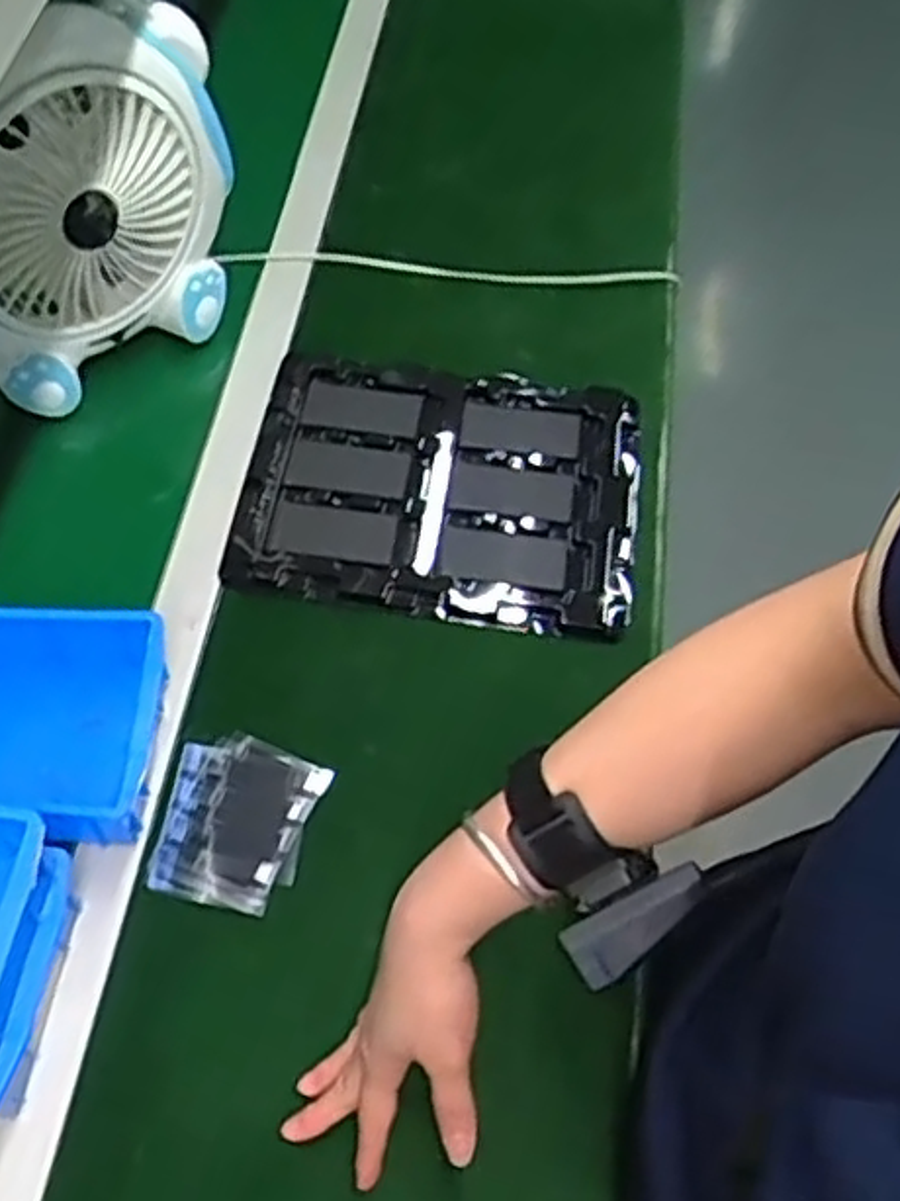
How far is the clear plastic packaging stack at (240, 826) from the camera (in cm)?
68.5
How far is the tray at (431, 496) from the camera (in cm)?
84.5
